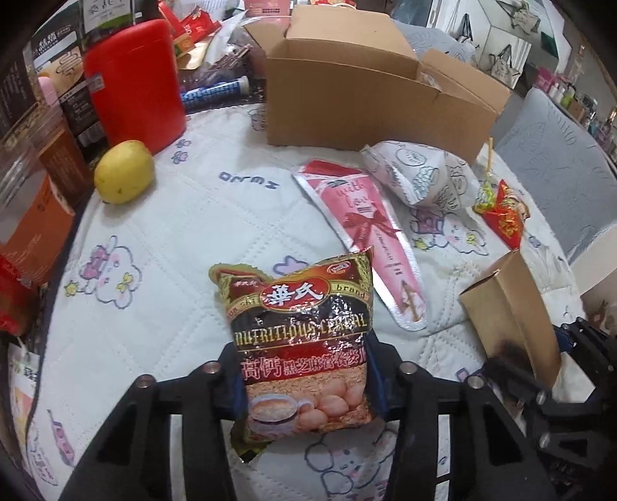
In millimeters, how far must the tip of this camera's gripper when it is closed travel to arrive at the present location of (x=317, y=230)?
61

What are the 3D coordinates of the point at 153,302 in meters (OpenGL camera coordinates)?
(-0.095, -0.025, -0.122)

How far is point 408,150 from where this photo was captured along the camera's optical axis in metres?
0.143

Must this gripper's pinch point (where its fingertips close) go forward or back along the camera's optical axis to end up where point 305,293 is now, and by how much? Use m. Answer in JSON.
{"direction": "back", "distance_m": 0.036}

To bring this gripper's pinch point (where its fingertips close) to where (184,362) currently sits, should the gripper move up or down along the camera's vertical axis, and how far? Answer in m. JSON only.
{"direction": "down", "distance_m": 0.020}

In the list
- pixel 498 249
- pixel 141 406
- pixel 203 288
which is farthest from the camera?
pixel 498 249

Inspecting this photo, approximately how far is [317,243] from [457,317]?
0.105m

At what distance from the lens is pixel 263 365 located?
8.2cm

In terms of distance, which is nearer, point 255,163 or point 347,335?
point 347,335

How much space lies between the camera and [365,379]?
0.278ft

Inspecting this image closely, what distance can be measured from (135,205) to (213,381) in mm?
170

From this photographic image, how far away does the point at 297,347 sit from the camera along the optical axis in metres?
0.085

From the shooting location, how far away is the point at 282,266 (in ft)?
0.460

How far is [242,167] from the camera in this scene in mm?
186

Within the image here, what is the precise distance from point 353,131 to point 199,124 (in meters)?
0.181

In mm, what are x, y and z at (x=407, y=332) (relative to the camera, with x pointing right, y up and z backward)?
(58, -41, -124)

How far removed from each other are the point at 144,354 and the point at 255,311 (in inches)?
3.23

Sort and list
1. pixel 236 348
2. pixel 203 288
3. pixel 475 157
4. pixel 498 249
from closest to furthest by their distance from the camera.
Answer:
pixel 236 348 < pixel 203 288 < pixel 498 249 < pixel 475 157

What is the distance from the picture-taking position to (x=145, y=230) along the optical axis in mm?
148

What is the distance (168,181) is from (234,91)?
7.81 inches

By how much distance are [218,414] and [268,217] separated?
12.7 centimetres

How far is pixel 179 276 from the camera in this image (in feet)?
0.434

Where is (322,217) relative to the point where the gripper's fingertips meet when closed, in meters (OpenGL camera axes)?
(0.011, 0.065, -0.032)

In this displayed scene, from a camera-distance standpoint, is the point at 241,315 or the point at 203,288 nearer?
the point at 241,315

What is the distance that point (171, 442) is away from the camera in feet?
0.265

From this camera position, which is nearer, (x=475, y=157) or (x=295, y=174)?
(x=295, y=174)

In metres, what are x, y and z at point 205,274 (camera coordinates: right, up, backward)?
(-0.062, -0.008, -0.134)
